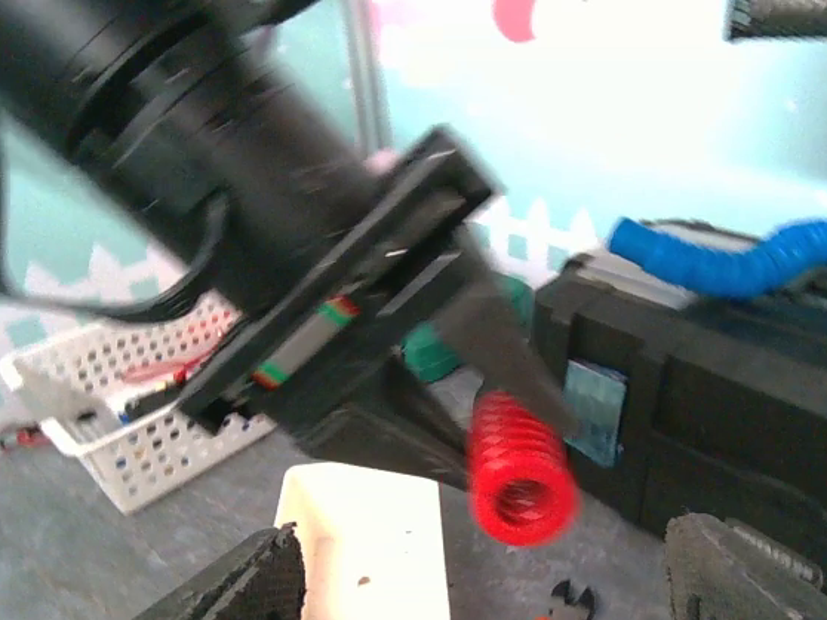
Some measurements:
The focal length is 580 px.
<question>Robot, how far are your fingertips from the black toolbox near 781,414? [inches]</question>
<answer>10.4</answer>
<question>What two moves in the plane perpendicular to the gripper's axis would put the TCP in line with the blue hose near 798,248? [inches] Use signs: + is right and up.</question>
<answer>7.9, -1.1</answer>
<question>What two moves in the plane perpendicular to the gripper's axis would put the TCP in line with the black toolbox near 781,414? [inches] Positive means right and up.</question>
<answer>6.4, -3.6</answer>
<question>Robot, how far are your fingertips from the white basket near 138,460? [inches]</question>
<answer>17.6</answer>
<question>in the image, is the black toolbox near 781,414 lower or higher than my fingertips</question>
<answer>higher</answer>
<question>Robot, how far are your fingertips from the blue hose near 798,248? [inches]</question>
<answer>13.4</answer>
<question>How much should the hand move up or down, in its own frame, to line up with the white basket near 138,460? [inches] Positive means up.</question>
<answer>-8.2</answer>
